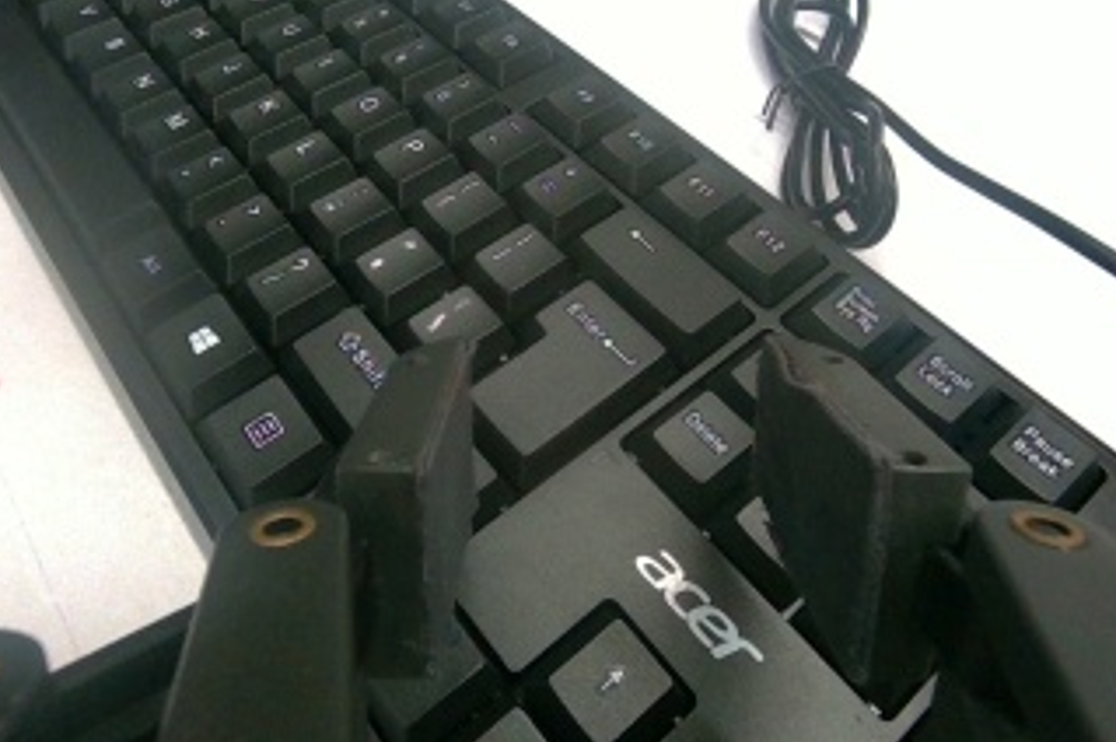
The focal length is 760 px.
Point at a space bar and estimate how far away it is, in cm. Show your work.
Position in the image: (99, 190)
Edge pixels: (16, 130), (76, 88)
Apparent size = √((76 - 16)² + (130 - 88)²) = 73 px
Real size ≈ 1.7 cm
Distance = focal length × real size / apparent size = 760 × 1.7 / 73 = 17.7 cm
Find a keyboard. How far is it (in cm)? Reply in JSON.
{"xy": [334, 173], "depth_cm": 16.4}
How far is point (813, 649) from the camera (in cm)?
11.4
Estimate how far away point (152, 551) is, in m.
0.137
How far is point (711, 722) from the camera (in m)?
0.108
